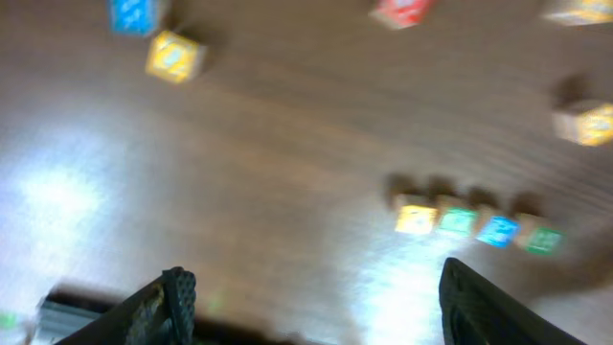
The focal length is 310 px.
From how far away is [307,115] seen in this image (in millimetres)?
313

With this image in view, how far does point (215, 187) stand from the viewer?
13.40 inches

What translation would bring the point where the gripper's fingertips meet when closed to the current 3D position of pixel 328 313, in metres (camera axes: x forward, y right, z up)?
(0.310, 0.028, -0.150)

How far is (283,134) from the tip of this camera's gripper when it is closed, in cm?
23.7

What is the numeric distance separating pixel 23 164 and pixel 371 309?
0.437 metres

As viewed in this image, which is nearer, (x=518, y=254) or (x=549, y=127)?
(x=549, y=127)

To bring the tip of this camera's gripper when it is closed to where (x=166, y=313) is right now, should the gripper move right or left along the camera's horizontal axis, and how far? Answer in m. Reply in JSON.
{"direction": "left", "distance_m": 0.039}

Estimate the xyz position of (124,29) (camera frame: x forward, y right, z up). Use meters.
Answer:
(0.272, -0.161, 0.127)

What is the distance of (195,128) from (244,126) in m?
0.050

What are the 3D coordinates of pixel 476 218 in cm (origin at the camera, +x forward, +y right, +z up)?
(34.7, 19.0, -5.2)

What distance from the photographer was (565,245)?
366mm

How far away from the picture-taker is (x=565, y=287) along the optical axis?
38.9 cm

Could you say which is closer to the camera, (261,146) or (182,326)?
(182,326)

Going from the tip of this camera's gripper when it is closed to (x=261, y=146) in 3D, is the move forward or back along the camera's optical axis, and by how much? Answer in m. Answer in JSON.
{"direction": "forward", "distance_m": 0.229}

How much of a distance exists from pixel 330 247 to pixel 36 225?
0.345 metres

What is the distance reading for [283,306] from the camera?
40.0 centimetres

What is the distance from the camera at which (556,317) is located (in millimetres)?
406

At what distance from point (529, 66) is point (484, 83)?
0.044 m

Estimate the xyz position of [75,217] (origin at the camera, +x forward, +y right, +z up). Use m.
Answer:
(0.355, -0.267, -0.051)

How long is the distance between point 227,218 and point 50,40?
0.239m

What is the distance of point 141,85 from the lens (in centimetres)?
30.2

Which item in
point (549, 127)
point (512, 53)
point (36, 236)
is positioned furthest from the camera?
point (36, 236)

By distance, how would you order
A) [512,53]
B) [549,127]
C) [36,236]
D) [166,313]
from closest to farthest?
1. [166,313]
2. [512,53]
3. [549,127]
4. [36,236]

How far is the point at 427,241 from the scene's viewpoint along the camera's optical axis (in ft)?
1.195

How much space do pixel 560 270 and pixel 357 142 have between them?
12.11 inches

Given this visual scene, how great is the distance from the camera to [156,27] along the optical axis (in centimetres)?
27.7

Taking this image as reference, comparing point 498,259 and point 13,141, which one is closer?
point 13,141
